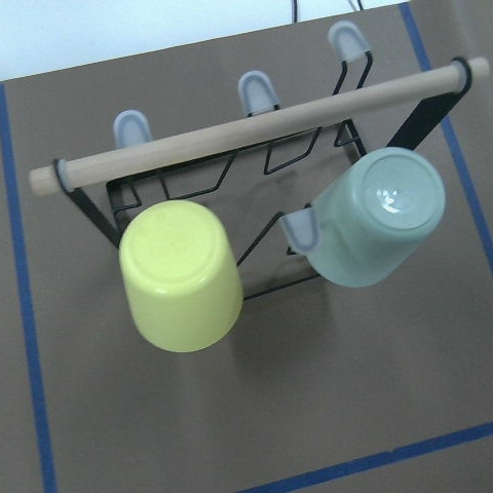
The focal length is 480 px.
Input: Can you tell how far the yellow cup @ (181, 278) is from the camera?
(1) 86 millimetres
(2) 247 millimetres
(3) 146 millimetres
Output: 2
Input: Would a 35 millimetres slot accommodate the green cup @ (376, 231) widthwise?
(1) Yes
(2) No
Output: 2
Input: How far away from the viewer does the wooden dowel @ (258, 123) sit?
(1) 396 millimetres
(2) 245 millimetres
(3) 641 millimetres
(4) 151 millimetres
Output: 2
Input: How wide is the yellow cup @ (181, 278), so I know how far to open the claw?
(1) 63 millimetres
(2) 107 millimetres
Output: 1
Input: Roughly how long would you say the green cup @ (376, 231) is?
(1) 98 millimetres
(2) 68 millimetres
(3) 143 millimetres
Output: 1
